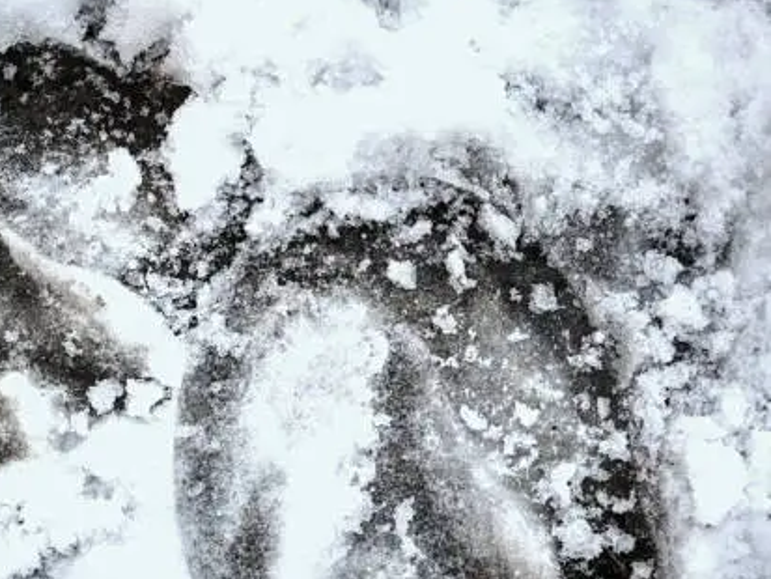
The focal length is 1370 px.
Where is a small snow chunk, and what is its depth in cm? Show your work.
Location: (710, 469)
Opposite edges: (697, 417), (723, 518)
Size in pixels = √((723 - 697)² + (518 - 417)²) = 104 px
Actual size ≈ 2.8 cm
Depth = focal length × actual size / size in pixels = 1370 × 2.8 / 104 = 36.9 cm
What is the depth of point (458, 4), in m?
0.382
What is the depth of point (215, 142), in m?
0.383
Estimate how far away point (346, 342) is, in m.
0.382
